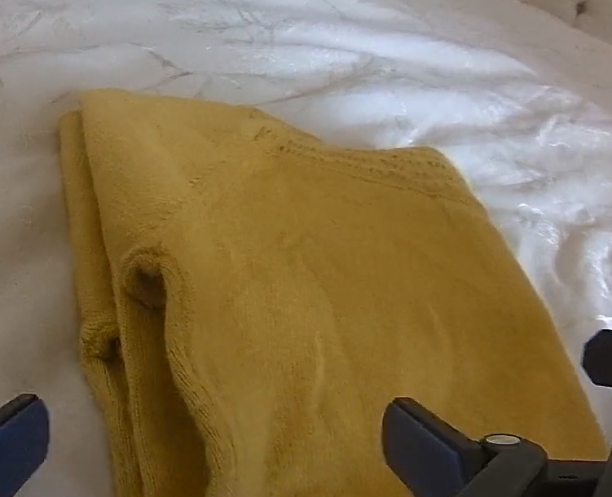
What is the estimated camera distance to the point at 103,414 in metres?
0.161

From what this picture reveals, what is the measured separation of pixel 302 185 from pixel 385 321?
0.077 m

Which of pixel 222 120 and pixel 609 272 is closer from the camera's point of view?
pixel 222 120

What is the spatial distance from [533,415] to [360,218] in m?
0.114

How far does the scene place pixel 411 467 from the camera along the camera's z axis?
0.403 feet

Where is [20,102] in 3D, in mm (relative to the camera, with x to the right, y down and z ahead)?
(-137, -73, 267)

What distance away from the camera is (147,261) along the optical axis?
16.9 centimetres

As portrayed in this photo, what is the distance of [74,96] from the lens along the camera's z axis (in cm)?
29.0

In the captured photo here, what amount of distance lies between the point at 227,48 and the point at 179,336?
0.315 m

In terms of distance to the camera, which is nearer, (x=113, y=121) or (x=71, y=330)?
(x=71, y=330)

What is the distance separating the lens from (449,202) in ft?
0.998

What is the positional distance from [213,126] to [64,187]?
0.256 ft

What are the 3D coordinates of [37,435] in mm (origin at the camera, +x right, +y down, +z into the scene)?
(-58, 41, 119)

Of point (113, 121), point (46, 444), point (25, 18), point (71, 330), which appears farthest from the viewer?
point (25, 18)

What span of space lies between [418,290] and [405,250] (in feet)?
0.074

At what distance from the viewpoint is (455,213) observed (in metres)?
0.299

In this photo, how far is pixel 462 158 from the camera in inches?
17.43

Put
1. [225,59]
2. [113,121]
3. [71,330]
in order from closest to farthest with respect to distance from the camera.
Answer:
[71,330]
[113,121]
[225,59]

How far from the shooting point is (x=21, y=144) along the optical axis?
24.3 centimetres

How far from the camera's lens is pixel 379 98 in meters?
0.453

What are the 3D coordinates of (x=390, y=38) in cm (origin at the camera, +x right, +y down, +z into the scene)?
(9.1, -21.2, 58.9)

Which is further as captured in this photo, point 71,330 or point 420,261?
point 420,261

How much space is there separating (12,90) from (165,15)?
0.613 ft
